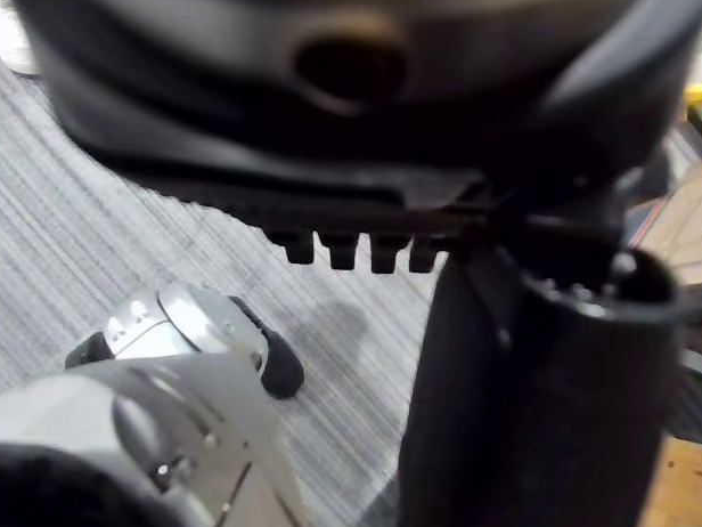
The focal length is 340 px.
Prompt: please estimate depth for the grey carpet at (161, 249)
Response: roughly 533 millimetres

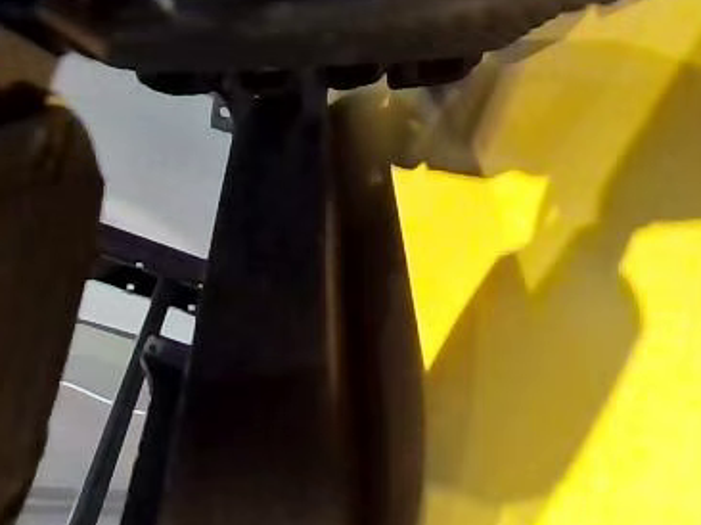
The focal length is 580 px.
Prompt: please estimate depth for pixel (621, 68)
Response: roughly 107 millimetres

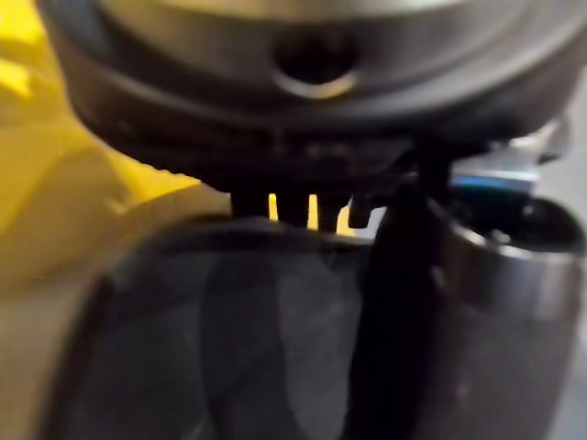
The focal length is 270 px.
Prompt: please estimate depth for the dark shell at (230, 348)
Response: roughly 81 millimetres

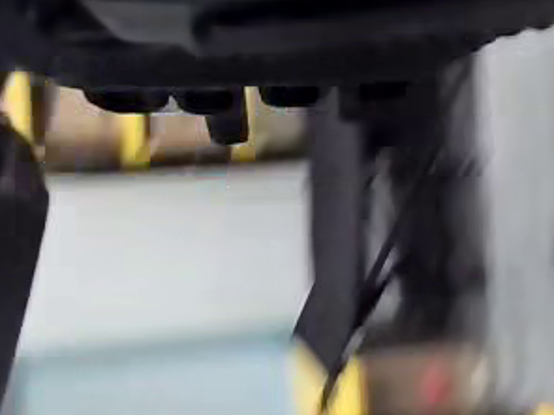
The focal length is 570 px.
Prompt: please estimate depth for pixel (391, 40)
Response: roughly 64 millimetres

